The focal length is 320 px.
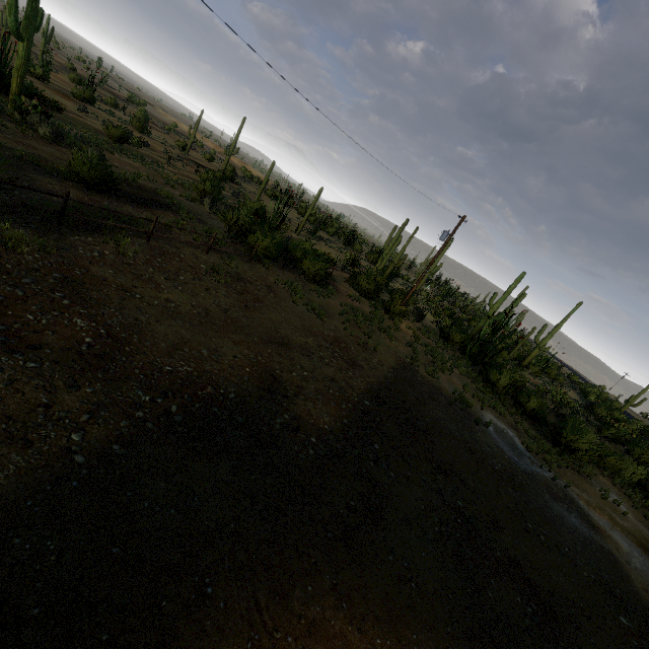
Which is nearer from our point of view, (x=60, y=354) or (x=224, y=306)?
(x=60, y=354)

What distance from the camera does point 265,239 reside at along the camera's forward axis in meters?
15.5

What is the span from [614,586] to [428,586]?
24.8ft

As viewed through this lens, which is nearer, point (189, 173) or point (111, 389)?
point (111, 389)

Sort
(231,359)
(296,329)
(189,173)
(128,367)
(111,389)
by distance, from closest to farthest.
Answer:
(111,389), (128,367), (231,359), (296,329), (189,173)

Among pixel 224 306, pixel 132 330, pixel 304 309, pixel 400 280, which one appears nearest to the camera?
pixel 132 330

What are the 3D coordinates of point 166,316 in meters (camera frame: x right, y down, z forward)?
(-3.85, -0.19, 7.92)

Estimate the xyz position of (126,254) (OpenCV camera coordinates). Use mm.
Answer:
(-5689, -2023, 9312)

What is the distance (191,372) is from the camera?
21.4 ft

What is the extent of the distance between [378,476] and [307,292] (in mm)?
11006

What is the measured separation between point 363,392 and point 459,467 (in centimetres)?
352

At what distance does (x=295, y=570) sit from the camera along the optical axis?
4266mm

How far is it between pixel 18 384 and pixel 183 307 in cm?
453

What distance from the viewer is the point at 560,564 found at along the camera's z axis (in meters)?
8.16

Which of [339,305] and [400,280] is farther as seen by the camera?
[400,280]

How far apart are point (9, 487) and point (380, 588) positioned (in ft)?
15.8

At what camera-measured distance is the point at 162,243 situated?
11.7m

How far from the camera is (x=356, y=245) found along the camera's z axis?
188 feet

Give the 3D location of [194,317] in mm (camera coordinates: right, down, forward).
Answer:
(-3448, -174, 8586)

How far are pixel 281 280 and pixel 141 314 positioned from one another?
878cm

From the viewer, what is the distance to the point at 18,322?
535 cm

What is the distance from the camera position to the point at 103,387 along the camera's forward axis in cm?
505

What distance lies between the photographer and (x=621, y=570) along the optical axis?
977 centimetres
